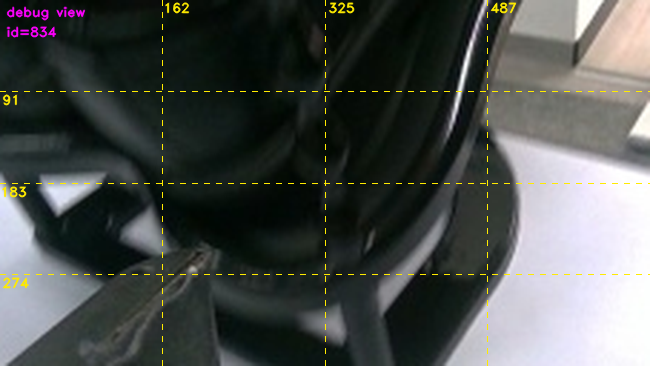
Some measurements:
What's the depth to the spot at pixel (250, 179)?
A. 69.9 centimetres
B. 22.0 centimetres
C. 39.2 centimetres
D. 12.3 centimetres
B

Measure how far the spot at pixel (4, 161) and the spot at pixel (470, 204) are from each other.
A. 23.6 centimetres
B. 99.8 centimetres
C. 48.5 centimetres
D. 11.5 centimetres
A

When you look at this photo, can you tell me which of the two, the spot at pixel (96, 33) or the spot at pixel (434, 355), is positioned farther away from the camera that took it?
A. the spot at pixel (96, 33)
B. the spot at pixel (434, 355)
B

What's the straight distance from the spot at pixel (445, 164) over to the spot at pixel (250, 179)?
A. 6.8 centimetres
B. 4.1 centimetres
A

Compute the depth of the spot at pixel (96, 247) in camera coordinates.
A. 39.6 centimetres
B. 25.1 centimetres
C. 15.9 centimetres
A

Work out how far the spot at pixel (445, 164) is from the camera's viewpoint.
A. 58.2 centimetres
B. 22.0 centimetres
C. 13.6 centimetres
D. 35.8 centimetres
B

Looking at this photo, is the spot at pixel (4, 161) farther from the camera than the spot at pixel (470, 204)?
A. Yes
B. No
B

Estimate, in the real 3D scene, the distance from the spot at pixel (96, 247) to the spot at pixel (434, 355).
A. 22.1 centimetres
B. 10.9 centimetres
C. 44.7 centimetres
A

